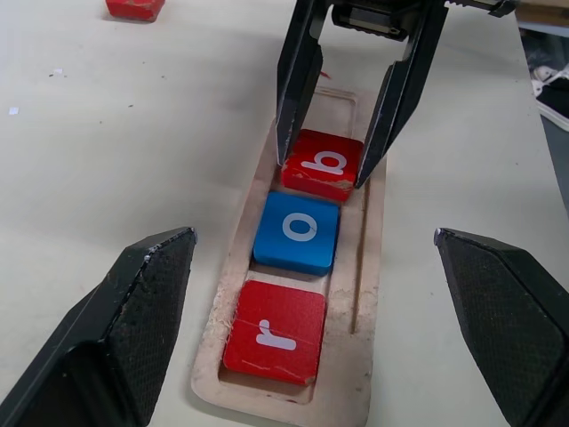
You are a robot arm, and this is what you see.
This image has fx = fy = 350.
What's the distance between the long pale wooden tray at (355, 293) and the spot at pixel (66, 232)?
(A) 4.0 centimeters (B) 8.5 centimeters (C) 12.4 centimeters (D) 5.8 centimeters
(C) 12.4 centimeters
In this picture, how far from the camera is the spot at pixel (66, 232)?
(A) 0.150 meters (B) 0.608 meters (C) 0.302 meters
(A) 0.150 meters
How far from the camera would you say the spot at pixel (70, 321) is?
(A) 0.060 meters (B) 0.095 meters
(A) 0.060 meters
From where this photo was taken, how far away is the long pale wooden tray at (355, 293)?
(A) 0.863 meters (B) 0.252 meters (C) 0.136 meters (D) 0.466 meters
(C) 0.136 meters
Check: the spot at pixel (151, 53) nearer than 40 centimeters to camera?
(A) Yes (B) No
(A) Yes
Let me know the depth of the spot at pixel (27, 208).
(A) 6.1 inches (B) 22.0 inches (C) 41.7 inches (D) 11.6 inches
(A) 6.1 inches
